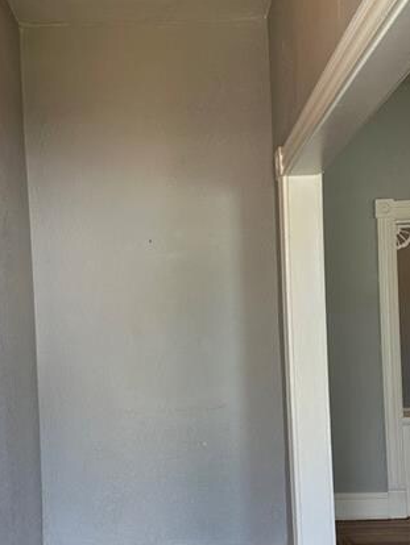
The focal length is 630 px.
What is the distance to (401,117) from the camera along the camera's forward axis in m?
4.55

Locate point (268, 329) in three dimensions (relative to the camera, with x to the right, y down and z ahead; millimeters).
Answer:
(339, 311, 3397)

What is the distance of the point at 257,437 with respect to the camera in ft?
10.9

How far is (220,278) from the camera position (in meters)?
3.40

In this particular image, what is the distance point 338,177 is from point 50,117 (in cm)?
207

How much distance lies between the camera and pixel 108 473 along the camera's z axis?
10.7ft

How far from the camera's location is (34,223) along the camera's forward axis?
3.37m

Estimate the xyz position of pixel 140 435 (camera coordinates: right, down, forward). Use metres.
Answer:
(-0.34, 0.87, 3.30)

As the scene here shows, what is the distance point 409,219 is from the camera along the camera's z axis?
4498mm

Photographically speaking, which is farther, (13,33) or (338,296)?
(338,296)

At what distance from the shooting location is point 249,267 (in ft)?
11.2

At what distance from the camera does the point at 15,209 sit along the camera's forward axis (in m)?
3.07

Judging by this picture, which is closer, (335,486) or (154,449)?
(154,449)

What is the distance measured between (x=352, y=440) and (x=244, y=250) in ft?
5.79

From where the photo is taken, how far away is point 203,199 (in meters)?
3.44

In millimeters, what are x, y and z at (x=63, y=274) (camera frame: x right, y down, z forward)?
(-750, 14, 3357)

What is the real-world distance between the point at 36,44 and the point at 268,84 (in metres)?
1.25

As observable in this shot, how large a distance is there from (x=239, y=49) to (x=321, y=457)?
7.13 feet

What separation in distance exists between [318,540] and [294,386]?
73cm

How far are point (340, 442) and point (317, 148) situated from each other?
2.41 meters
